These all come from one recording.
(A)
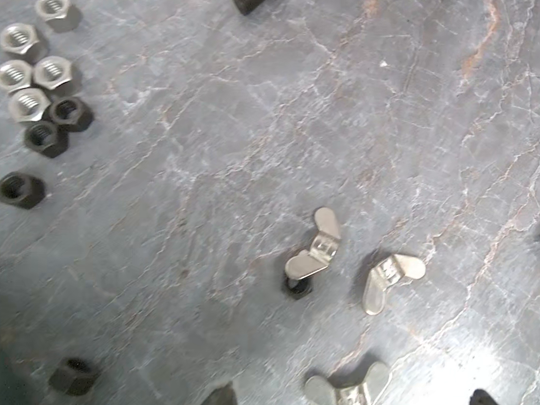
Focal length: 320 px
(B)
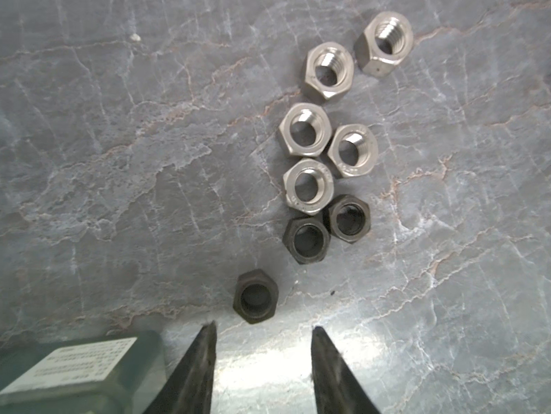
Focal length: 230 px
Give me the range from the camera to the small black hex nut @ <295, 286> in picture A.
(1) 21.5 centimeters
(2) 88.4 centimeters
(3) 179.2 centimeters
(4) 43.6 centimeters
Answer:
(1) 21.5 centimeters
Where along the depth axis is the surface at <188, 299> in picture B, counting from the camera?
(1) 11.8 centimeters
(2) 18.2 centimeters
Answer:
(1) 11.8 centimeters
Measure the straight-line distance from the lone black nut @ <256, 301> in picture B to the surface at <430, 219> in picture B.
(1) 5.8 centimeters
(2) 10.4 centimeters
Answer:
(2) 10.4 centimeters
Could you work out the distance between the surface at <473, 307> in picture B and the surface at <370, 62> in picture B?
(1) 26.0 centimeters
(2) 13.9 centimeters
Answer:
(2) 13.9 centimeters
